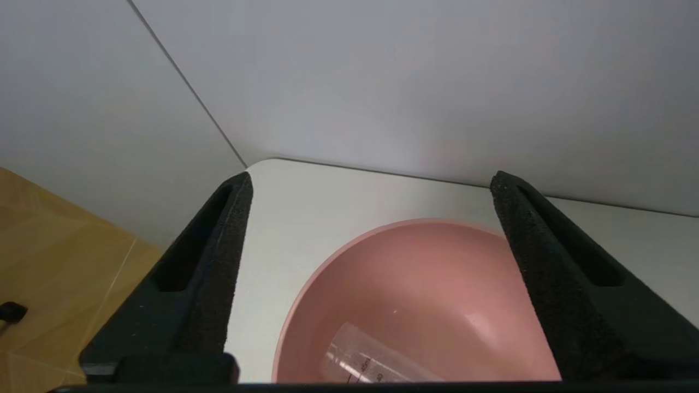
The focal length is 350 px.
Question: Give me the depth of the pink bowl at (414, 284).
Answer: 21.5 centimeters.

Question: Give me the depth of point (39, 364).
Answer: 99.2 centimeters.

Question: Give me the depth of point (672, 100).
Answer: 16.4 centimeters.

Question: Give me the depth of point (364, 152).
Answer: 26.3 centimeters.

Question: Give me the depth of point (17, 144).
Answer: 40.4 centimeters.

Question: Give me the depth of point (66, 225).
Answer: 119.1 centimeters.

